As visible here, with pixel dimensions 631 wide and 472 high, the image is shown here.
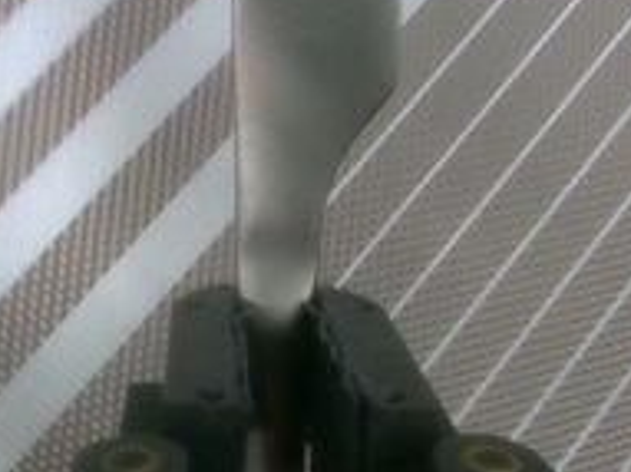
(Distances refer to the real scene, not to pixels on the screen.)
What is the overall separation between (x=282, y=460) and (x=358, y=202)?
7.4 centimetres

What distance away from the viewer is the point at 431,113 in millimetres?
160

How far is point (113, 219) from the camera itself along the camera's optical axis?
13.6 centimetres

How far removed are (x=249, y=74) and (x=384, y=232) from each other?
7.7 cm

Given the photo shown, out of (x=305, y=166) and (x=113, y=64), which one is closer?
(x=305, y=166)

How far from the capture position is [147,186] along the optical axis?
0.454ft

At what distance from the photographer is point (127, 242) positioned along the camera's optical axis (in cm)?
13.6

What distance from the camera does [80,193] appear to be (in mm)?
134

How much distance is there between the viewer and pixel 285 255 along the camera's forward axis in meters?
0.084

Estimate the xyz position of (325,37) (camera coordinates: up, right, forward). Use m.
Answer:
(0.023, 0.001, 0.086)

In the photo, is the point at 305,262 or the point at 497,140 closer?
the point at 305,262

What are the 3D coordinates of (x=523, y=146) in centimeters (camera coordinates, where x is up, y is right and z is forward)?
(1.9, 4.4, 16.7)

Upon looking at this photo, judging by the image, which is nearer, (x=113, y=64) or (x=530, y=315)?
(x=113, y=64)

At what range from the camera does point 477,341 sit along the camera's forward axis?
160mm

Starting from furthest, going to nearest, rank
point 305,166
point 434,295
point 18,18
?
point 434,295 → point 18,18 → point 305,166

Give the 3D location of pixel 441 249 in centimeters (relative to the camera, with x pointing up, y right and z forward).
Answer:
(-0.3, 2.6, 15.8)

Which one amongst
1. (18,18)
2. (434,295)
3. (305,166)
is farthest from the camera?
(434,295)

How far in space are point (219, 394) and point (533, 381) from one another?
4.45 inches

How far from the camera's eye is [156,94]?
5.53 inches

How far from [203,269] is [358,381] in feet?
0.245

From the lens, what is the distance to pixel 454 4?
163mm

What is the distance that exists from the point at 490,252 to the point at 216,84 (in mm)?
69

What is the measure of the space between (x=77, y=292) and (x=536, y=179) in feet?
0.333
